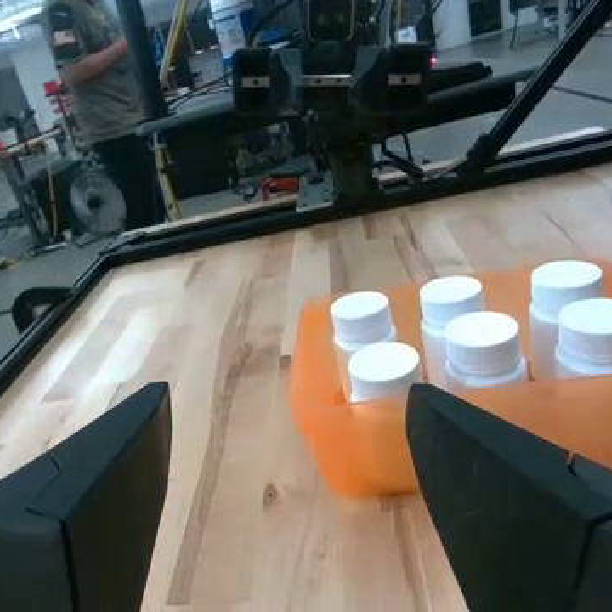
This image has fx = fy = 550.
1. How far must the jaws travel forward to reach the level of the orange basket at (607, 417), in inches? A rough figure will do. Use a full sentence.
The fingertips would draw level with the orange basket at (607, 417) after a forward move of 4 in.
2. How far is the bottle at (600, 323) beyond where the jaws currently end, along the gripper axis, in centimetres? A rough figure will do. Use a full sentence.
The bottle at (600, 323) lies ahead of the gripper tips, along the gripper axis, by 13 cm.
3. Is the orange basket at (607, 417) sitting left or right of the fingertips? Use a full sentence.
Measured against the claw, the orange basket at (607, 417) lies right.
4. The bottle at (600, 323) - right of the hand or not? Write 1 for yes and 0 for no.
1
